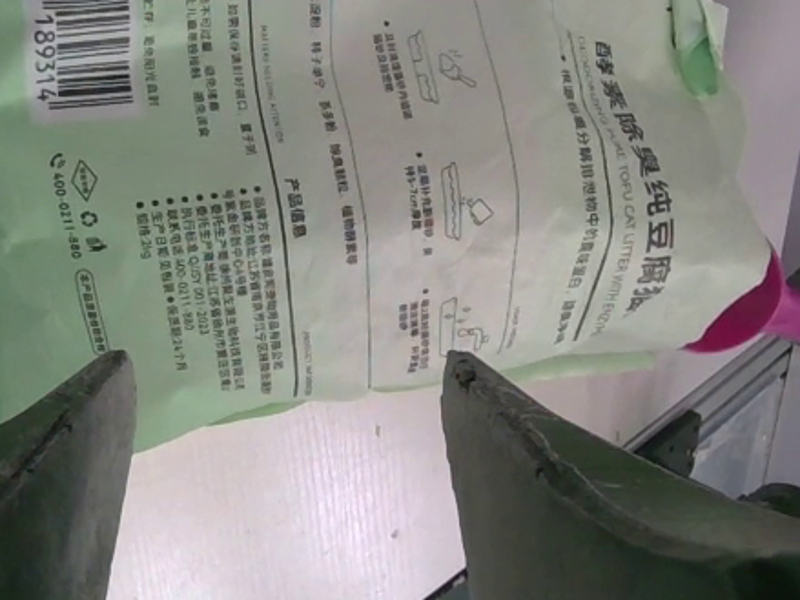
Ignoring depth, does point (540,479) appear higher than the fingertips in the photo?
no

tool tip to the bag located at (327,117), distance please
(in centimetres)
12.5

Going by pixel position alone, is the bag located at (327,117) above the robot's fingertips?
yes

